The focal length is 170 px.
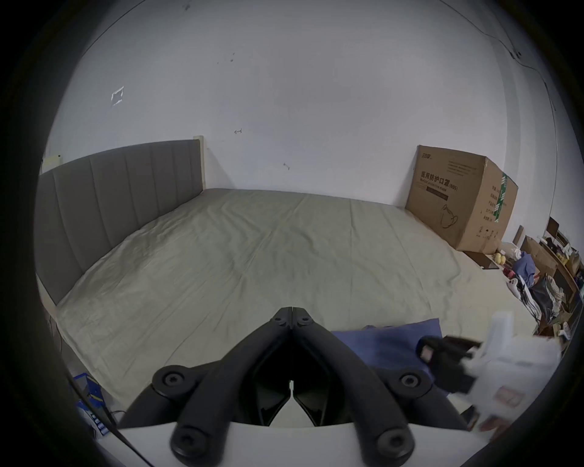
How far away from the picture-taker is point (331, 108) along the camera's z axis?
2.876 ft

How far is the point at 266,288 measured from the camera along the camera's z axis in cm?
37.1

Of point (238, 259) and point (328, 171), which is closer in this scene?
point (238, 259)

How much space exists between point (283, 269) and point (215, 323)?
0.22 metres

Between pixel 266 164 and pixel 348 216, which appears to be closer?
pixel 348 216

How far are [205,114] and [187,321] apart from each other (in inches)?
48.52

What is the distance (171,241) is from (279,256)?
0.37 m

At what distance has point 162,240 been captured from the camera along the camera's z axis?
1.611ft

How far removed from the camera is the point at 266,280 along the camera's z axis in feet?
1.30

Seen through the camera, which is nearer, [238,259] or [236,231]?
[238,259]

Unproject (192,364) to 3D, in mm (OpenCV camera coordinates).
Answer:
(-160, 209, 194)

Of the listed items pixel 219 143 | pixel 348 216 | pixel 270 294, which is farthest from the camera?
pixel 219 143

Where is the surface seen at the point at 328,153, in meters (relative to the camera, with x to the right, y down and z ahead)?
(0.231, -0.518, 1.020)

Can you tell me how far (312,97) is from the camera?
2.777 feet

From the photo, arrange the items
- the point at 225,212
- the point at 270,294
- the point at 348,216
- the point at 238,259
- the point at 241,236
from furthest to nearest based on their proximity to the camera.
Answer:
the point at 348,216 → the point at 225,212 → the point at 241,236 → the point at 238,259 → the point at 270,294

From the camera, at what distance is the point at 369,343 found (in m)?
0.21

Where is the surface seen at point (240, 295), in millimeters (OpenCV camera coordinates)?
(-111, 132, 345)

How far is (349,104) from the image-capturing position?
2.791ft

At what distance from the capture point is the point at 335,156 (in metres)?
1.03

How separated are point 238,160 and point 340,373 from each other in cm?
121.3

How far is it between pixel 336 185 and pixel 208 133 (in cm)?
95.4

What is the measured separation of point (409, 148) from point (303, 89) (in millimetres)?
822

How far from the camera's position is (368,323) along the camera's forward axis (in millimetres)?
301
